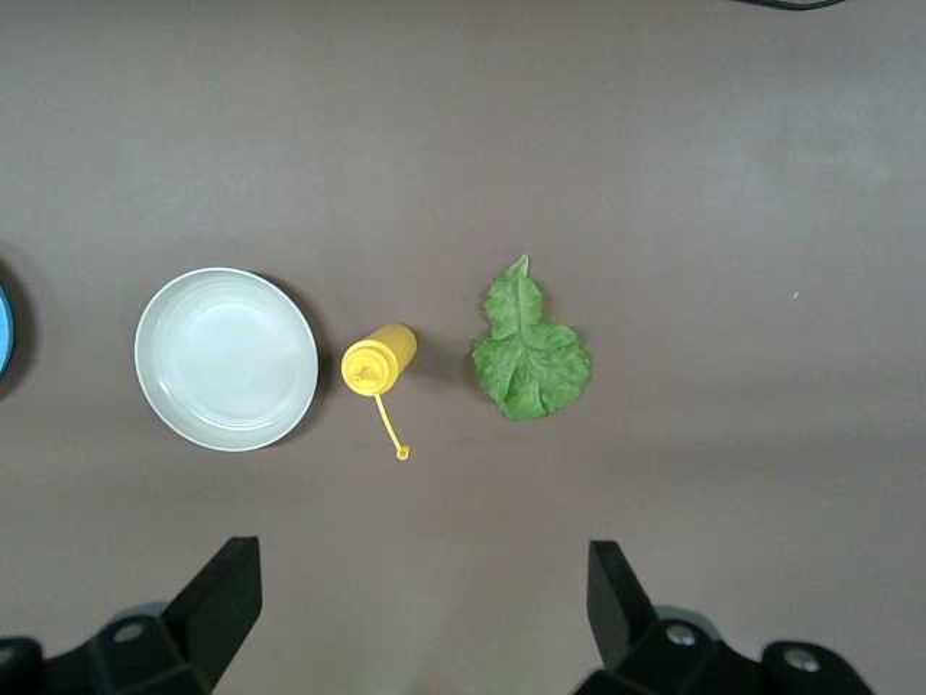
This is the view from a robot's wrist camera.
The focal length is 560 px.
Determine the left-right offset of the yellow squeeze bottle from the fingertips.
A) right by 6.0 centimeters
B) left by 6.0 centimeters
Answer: B)
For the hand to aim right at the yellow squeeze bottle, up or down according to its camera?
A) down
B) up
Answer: B)
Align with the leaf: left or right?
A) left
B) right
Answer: B)
